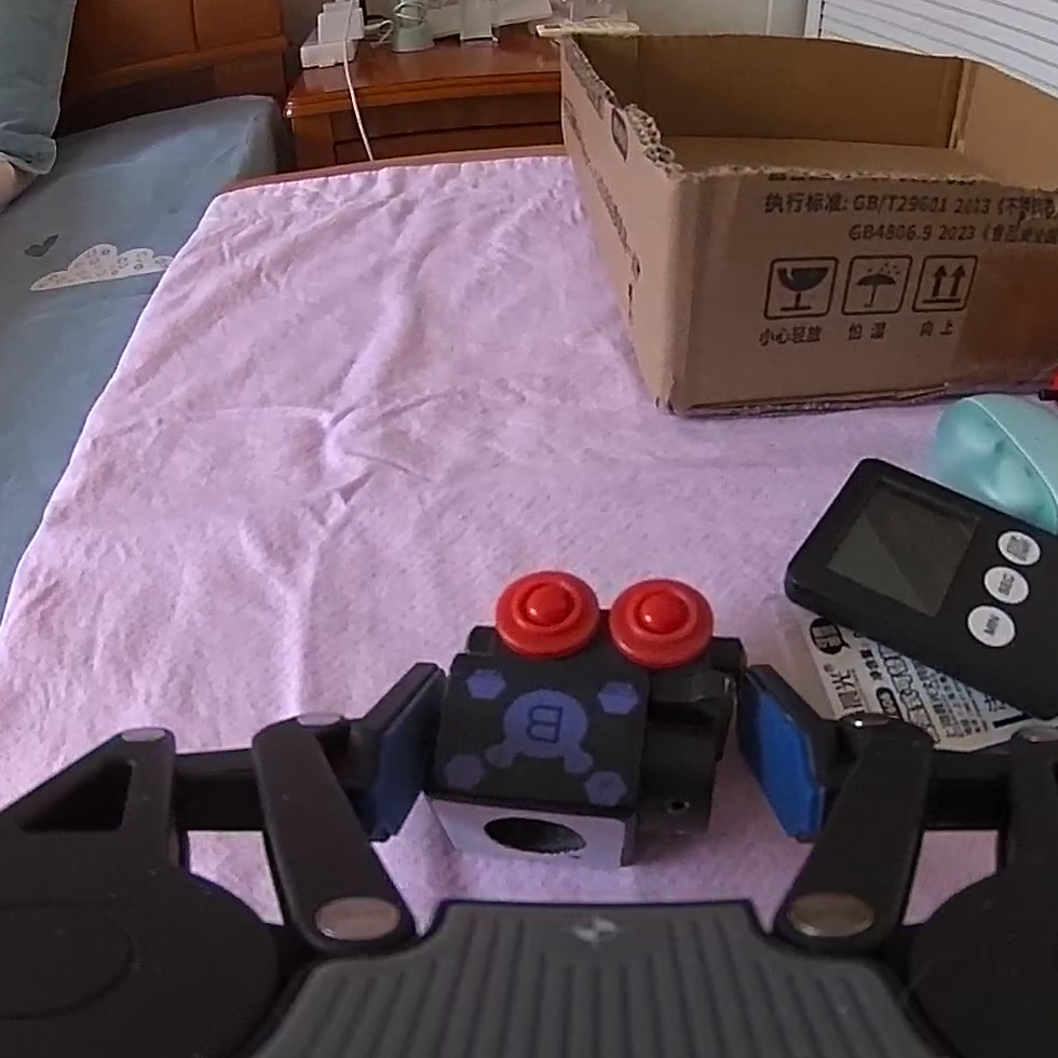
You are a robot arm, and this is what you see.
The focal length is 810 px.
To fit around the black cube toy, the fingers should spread 4.7 cm.
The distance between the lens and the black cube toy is 12.3 cm.
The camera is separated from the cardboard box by 19.6 cm.
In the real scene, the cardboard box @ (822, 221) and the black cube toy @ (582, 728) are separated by 14.3 cm, point to point.
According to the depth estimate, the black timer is 16.0 cm from the camera.
